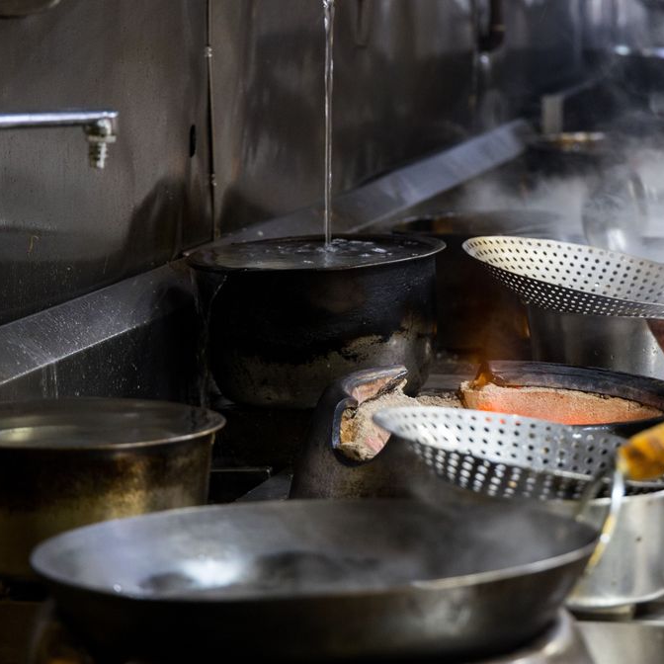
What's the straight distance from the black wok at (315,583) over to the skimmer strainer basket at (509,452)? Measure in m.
about 0.29 metres
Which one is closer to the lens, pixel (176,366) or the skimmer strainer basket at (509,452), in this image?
the skimmer strainer basket at (509,452)
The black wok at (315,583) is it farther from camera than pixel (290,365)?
no
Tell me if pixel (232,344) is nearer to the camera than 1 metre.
no
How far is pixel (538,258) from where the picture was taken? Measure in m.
about 2.46 metres
